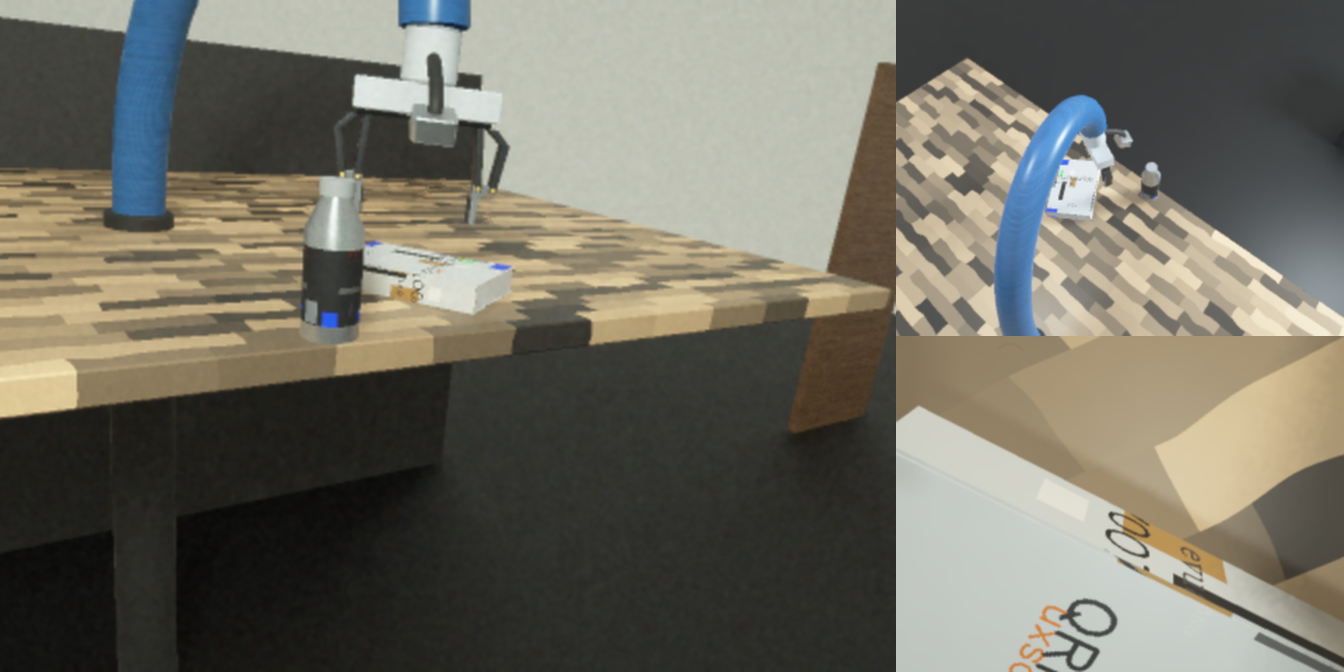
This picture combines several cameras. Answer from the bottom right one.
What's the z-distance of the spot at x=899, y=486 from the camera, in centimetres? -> In camera coordinates, the spot at x=899, y=486 has a depth of 16cm.
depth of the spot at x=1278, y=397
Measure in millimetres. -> The distance between the lens and the spot at x=1278, y=397 is 172mm.
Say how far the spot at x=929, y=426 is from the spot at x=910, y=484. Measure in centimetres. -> Going straight from the spot at x=929, y=426 to the spot at x=910, y=484 covers 2cm.
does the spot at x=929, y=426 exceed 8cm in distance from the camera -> Yes
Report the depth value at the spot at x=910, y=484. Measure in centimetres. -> Along the camera's viewing axis, the spot at x=910, y=484 is 16cm out.
